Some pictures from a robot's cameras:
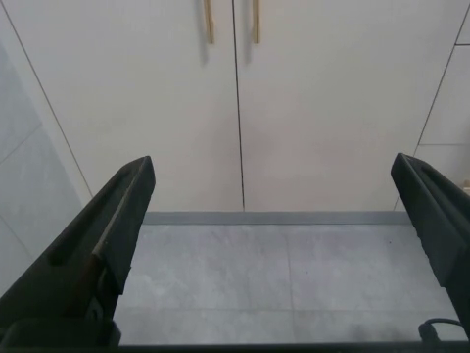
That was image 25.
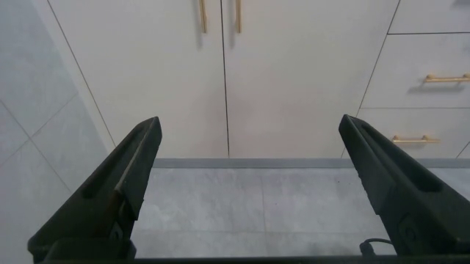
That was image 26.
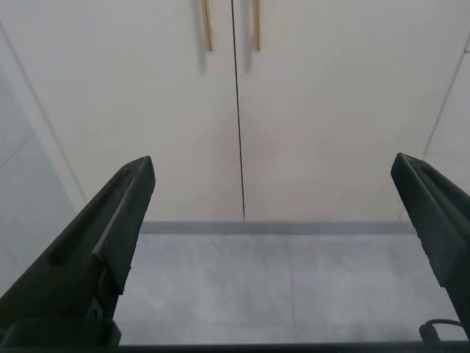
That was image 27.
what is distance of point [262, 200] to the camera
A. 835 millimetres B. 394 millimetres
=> A
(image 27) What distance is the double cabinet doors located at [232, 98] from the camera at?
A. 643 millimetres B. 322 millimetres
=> A
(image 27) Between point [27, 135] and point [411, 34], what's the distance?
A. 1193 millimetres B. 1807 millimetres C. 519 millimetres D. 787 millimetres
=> D
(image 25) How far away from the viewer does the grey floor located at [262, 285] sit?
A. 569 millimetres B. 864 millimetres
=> B
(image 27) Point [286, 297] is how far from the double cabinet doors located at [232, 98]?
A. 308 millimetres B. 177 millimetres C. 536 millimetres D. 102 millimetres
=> C
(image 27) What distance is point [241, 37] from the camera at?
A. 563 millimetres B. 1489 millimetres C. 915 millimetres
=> A
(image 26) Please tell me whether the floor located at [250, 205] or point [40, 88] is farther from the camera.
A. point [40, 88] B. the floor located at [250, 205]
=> B
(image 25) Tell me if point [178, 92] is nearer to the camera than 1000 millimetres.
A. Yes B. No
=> A
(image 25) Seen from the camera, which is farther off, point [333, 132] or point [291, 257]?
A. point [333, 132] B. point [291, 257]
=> B
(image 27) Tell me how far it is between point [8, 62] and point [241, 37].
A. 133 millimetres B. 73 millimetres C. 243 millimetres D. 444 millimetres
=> D
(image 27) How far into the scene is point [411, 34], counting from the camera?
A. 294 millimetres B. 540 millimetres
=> B
